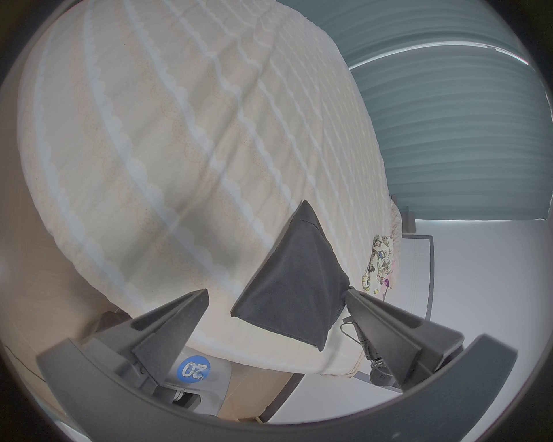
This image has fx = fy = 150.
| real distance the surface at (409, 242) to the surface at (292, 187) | 175.2 centimeters |
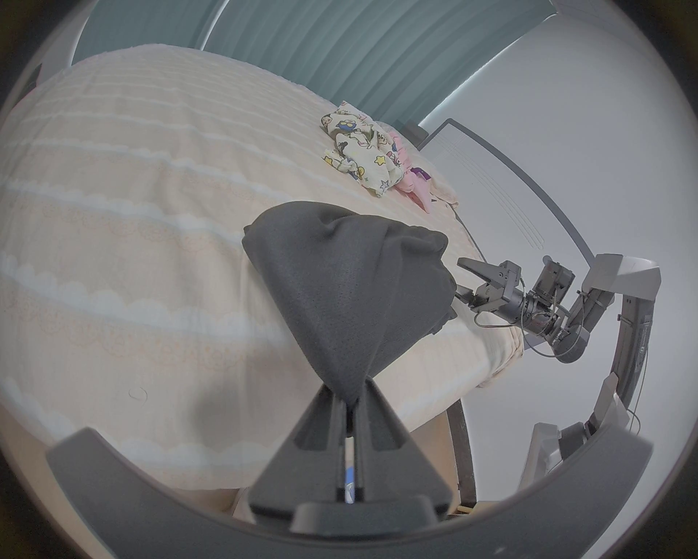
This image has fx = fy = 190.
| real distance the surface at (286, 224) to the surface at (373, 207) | 24.1 centimeters |
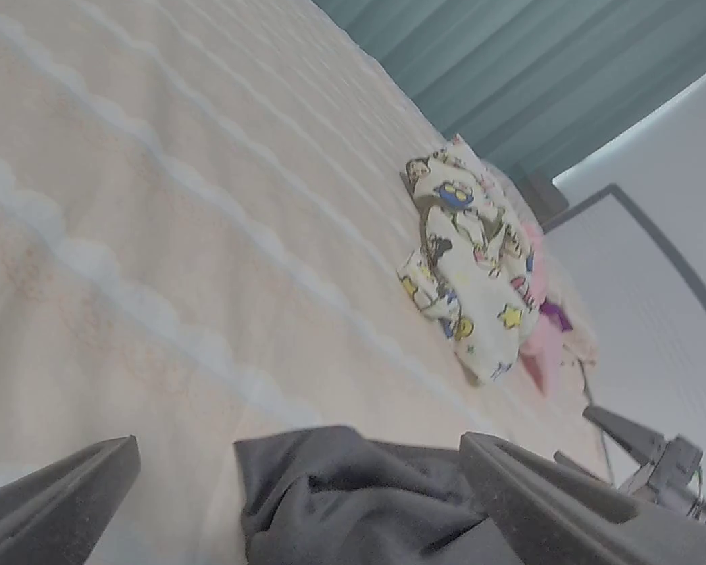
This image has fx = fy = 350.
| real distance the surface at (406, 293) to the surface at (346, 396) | 13.2 centimeters |
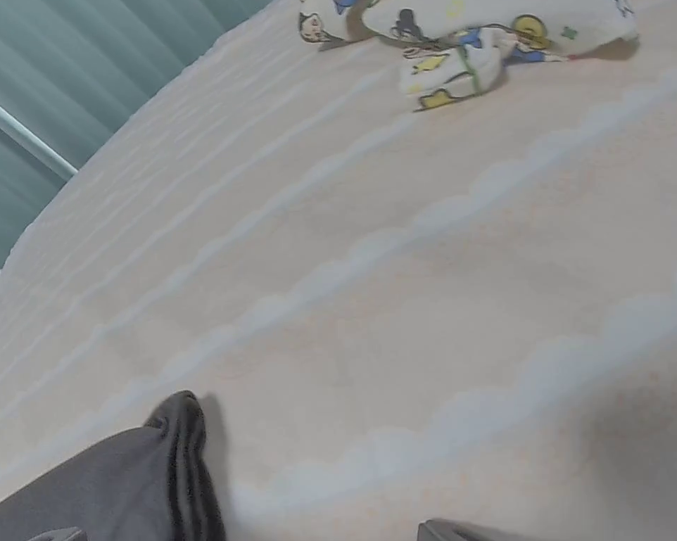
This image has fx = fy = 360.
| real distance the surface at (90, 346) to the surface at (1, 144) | 159.3 centimeters |
